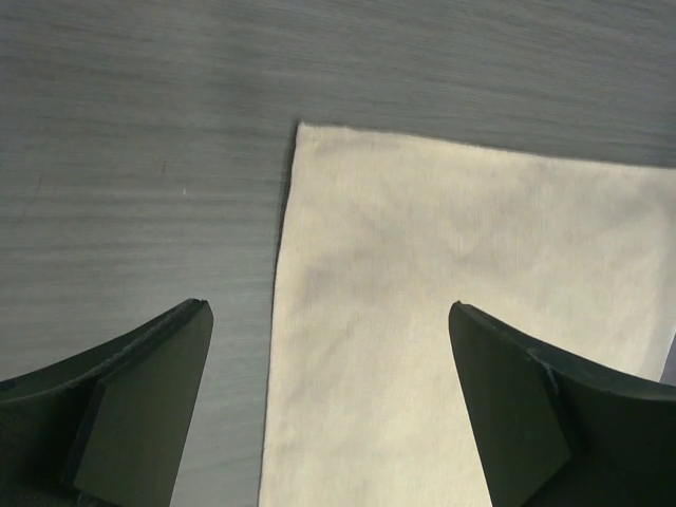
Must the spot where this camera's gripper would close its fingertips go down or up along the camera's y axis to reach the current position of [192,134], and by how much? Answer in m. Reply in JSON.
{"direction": "up", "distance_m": 0.088}

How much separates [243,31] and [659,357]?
57.1 cm

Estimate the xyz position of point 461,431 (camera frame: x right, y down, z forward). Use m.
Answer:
(0.118, 0.170, 0.399)

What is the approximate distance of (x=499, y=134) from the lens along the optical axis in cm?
31.8

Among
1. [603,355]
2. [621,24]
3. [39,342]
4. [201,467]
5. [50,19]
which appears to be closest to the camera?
[50,19]

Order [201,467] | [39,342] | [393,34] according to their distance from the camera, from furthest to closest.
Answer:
[201,467]
[393,34]
[39,342]

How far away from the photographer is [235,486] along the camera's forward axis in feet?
1.047

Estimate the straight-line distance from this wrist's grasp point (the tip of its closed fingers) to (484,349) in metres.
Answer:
0.057

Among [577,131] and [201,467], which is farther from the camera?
[577,131]

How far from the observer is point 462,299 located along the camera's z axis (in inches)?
13.66

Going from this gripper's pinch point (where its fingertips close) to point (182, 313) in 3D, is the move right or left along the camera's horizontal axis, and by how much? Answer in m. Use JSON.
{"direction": "left", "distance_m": 0.043}

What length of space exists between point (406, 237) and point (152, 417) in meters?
0.237

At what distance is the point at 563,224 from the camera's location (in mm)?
369

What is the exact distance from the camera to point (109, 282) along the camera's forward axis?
245mm

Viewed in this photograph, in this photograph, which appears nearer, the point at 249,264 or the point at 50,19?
the point at 50,19

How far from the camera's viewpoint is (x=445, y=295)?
1.112 feet

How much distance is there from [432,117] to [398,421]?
25.4cm

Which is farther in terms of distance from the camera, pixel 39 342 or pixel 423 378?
pixel 423 378

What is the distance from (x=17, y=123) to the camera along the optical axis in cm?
20.8

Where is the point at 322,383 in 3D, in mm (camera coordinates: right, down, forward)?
(-13, 100, 322)

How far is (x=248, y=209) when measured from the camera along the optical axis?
0.865ft

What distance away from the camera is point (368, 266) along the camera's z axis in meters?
0.306

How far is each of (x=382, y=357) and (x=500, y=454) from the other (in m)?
0.235

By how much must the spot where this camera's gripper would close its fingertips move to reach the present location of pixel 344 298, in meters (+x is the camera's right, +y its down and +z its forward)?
(0.008, 0.013, 0.158)

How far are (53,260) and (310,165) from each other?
6.25 inches

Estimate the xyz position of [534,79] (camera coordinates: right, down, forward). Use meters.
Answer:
(0.151, -0.135, 0.316)

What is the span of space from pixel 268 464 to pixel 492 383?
10.66 inches
